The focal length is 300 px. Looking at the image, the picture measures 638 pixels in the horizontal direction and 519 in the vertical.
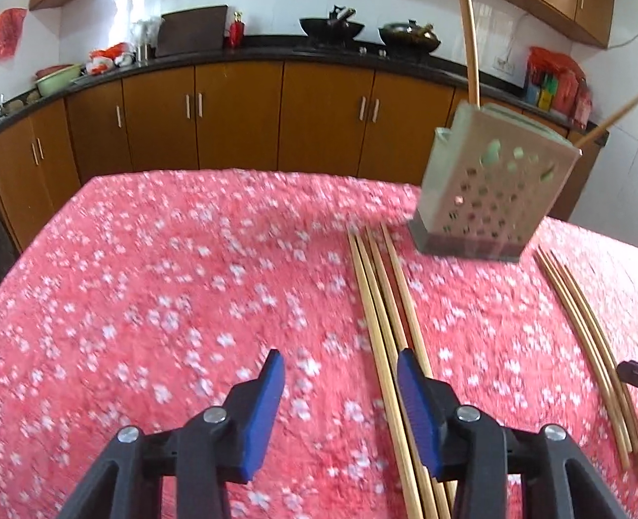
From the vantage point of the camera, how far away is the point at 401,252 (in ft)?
0.90

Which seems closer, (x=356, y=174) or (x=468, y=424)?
(x=468, y=424)

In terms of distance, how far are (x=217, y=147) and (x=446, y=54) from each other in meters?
1.48

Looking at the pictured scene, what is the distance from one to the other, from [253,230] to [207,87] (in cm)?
117.1

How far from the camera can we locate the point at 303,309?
21.1 cm

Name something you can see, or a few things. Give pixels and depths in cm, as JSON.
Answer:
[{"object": "pale perforated utensil holder", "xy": [487, 193], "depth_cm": 22.9}, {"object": "red flowered tablecloth", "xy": [146, 282], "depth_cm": 21.4}]

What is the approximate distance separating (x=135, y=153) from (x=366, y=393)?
155.9cm

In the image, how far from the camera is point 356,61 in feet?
3.53

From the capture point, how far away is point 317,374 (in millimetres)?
172

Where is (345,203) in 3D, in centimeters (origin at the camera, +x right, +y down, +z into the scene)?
(2.8, -6.1, 32.8)

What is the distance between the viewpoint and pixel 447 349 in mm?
191

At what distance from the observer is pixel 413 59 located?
124.5 cm

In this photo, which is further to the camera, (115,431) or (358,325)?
(358,325)

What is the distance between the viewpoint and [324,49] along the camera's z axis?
3.876 feet

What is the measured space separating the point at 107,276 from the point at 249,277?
0.13 metres

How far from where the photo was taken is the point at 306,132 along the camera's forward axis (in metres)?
1.27

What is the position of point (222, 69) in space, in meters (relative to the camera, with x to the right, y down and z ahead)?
(-0.417, -0.803, 1.056)

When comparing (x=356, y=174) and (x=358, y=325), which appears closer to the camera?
(x=358, y=325)
